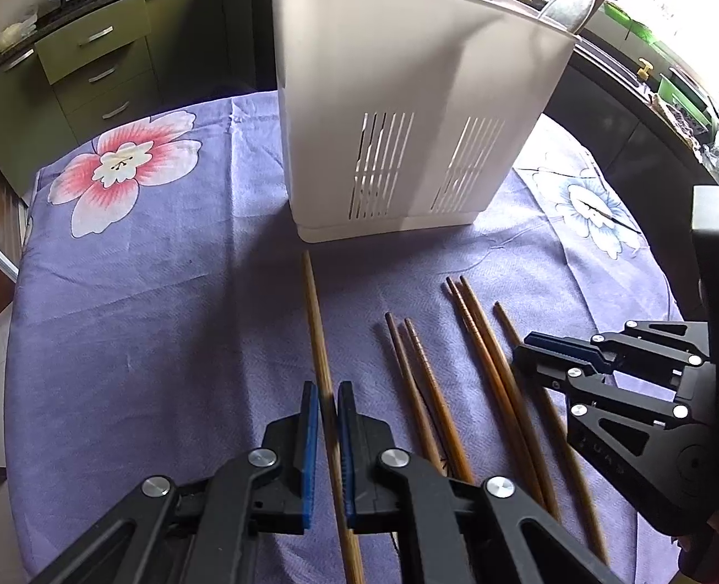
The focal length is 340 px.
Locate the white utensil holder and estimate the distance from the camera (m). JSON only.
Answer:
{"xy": [417, 115], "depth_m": 0.138}

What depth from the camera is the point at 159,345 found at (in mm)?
165

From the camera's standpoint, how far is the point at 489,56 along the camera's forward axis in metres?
0.112

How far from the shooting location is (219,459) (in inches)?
5.56

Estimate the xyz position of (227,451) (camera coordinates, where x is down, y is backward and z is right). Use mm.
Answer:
(78, -144, -64)

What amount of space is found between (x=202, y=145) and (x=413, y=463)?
0.936 ft

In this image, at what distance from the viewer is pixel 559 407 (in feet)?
0.589

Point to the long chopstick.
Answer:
(318, 324)

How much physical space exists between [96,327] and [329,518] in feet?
0.575

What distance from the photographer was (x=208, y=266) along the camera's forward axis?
0.632ft

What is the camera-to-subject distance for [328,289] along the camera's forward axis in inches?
7.71

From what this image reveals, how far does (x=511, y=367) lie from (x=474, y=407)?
0.121ft

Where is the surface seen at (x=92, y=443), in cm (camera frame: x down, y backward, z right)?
(8.3, -13.0, -14.6)

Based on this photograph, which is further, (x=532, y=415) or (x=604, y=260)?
(x=604, y=260)

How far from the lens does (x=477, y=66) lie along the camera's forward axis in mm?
116

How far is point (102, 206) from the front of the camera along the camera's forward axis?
20.9 centimetres

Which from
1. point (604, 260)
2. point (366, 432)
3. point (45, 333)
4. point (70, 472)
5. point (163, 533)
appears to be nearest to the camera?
point (163, 533)

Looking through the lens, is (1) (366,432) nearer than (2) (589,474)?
Yes

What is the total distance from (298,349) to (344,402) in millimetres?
77

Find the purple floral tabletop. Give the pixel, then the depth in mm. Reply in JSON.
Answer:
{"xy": [136, 335], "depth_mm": 165}
